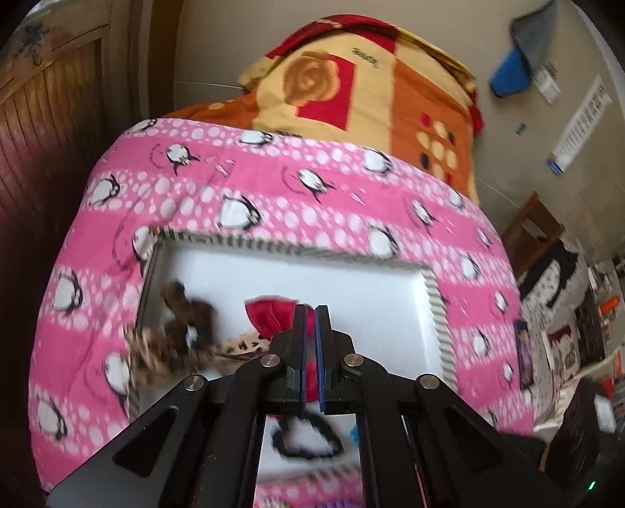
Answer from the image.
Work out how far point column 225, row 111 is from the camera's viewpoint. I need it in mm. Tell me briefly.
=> The camera is 391 millimeters from point column 225, row 111.
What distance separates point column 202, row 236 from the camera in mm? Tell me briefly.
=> The depth is 223 millimeters.
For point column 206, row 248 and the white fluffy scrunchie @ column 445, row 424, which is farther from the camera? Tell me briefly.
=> This photo doesn't show any white fluffy scrunchie.
